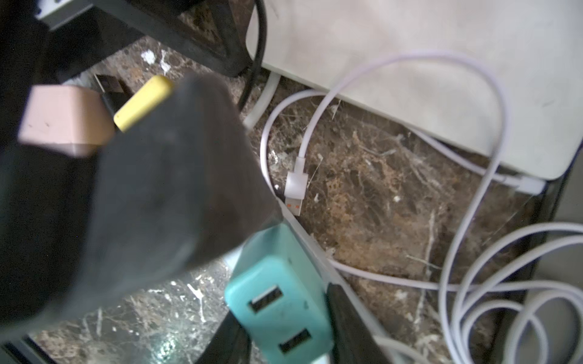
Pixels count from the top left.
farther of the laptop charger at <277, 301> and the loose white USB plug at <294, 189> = loose white USB plug
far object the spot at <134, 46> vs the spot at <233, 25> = spot at <134, 46>
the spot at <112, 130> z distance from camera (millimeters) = 135
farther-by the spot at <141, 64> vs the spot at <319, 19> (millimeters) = 22
